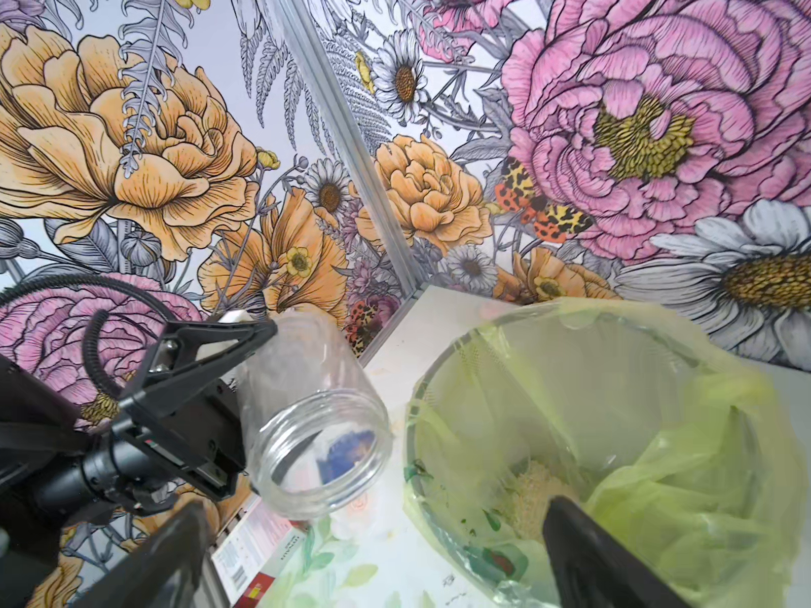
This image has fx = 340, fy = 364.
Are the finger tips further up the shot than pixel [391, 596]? yes
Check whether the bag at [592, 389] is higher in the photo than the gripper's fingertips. yes
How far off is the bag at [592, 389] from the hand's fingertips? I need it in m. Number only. 0.297
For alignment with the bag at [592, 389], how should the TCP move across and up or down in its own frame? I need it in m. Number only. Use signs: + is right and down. 0.198, 0.108
